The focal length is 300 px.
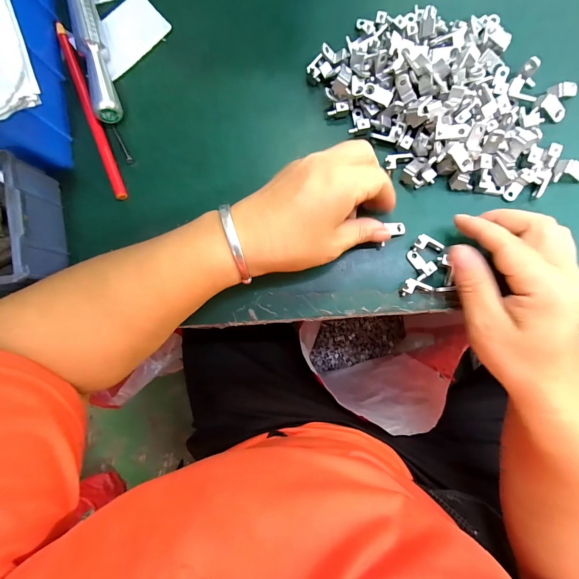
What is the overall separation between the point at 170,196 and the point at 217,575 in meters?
0.256

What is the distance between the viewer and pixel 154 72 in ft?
0.874

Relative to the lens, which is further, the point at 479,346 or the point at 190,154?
the point at 190,154

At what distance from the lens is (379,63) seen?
9.08 inches

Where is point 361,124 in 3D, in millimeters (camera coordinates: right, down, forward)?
(58, -133, 242)

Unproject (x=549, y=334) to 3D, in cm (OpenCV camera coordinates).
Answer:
(15.1, 2.6, 17.5)

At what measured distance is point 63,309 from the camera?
0.611 ft

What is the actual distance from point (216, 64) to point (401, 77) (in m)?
0.157

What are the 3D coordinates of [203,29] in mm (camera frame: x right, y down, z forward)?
(-76, -229, 266)

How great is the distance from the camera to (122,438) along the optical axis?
1.027 metres

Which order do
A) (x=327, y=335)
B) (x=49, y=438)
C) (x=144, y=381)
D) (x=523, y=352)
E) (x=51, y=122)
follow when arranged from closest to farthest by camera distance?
(x=49, y=438)
(x=523, y=352)
(x=51, y=122)
(x=144, y=381)
(x=327, y=335)

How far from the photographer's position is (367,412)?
19.22 inches

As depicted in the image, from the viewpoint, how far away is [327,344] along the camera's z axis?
764mm

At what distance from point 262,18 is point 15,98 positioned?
209 millimetres

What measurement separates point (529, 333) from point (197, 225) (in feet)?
0.698

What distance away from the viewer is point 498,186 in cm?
24.2

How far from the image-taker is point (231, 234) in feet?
0.601

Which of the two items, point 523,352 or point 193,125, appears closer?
point 523,352

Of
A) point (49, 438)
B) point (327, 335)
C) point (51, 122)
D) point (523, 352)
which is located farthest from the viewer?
point (327, 335)

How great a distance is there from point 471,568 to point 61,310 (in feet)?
0.958

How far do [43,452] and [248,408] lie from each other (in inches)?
11.11

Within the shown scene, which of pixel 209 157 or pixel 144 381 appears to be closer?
pixel 209 157

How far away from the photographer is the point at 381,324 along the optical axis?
77.5 centimetres
